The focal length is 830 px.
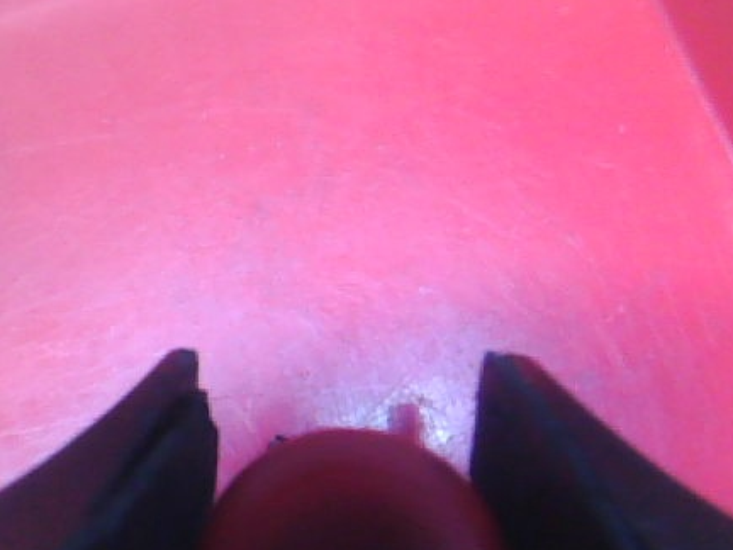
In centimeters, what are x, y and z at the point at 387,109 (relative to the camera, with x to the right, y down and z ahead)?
(0.5, -3.9, 19.3)

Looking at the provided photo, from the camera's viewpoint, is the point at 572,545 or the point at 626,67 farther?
the point at 626,67

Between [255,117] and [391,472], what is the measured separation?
0.395 ft

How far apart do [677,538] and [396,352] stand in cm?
11.5

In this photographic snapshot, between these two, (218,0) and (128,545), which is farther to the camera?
(218,0)

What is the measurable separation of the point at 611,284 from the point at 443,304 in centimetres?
3.8

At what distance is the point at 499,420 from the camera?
0.325ft

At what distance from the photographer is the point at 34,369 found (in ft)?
0.570

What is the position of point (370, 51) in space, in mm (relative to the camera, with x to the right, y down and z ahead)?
(1, -53, 196)

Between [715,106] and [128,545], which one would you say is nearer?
[128,545]

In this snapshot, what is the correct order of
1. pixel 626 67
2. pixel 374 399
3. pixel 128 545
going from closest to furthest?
pixel 128 545, pixel 374 399, pixel 626 67

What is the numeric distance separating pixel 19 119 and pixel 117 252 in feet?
0.127

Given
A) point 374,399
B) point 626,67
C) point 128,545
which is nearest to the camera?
point 128,545

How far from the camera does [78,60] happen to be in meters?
0.190

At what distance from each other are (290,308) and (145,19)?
0.078m

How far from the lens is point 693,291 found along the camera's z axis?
18.9 centimetres

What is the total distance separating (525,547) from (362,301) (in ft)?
0.320

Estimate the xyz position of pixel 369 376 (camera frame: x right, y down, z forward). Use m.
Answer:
(0.001, 0.021, 0.179)

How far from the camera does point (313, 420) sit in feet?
0.577

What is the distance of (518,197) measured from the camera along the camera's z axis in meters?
0.191

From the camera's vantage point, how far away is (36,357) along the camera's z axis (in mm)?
174

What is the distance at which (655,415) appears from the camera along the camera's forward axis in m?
0.182

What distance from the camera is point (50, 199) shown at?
0.182m
